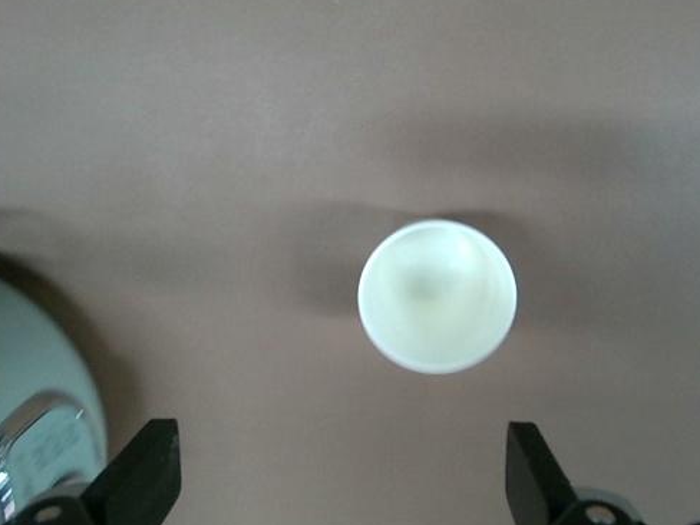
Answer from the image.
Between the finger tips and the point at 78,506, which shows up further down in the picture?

The point at 78,506.

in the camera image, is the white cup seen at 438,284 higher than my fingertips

Yes.

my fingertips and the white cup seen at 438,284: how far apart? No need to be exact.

20 centimetres.

